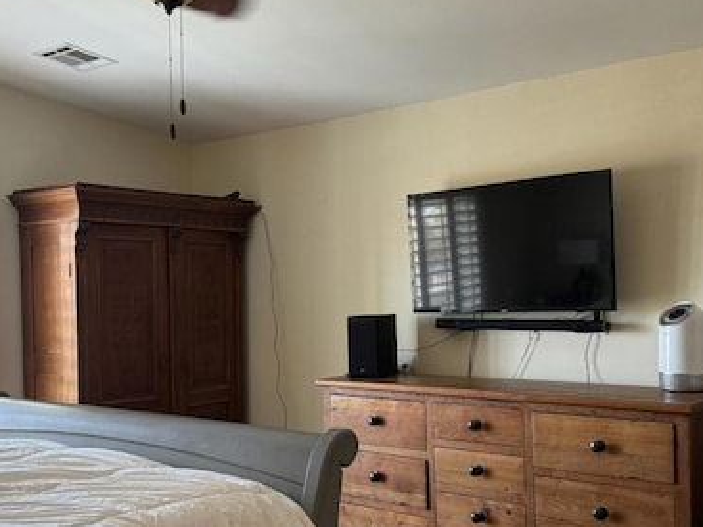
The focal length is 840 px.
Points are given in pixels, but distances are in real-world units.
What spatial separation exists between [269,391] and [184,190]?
4.74ft

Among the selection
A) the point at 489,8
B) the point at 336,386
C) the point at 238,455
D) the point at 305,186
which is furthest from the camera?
the point at 305,186

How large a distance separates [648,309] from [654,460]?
2.55ft

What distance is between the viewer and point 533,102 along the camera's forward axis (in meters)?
4.02

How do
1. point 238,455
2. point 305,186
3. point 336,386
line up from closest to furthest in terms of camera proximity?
point 238,455 → point 336,386 → point 305,186

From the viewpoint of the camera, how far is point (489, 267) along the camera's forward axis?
12.8 ft

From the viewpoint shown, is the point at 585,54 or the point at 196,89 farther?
the point at 196,89

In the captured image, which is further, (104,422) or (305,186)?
(305,186)

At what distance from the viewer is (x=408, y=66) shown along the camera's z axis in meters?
3.92

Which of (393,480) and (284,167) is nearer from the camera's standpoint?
(393,480)

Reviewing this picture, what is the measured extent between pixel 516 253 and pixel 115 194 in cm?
205

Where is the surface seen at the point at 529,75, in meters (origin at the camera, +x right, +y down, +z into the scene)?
(0.81, -0.86, 3.98)

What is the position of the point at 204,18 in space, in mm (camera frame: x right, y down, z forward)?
(-614, -1013, 3526)

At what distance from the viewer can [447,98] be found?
4320 millimetres

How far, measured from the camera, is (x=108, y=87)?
4.55 m

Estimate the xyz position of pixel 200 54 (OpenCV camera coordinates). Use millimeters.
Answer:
(-710, -972, 3961)

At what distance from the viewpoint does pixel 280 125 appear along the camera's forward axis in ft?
16.3

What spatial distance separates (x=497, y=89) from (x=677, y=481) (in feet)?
6.58

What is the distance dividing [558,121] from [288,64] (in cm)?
127

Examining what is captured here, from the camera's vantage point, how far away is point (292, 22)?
351 centimetres

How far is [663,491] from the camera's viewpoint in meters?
3.09

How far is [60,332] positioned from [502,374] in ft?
7.41

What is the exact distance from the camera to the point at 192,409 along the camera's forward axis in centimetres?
479
